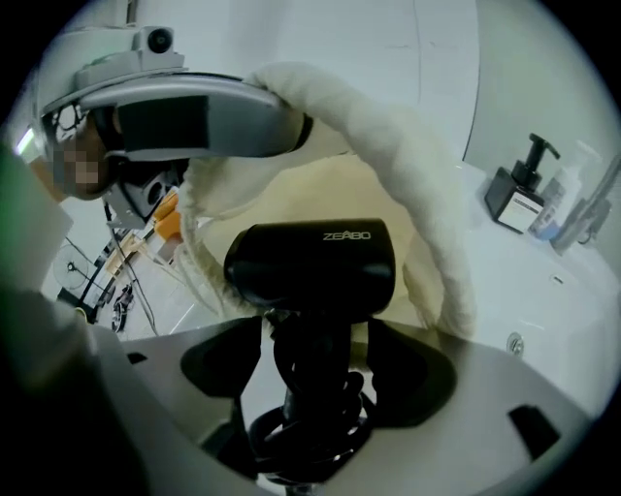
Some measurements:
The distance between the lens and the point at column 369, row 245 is 8.3cm.
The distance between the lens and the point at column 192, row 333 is 6.2cm.
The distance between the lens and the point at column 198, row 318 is 12.5cm.
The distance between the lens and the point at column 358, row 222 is 9.4cm.
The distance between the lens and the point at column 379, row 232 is 8.8cm.
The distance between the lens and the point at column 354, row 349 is 9.9cm.
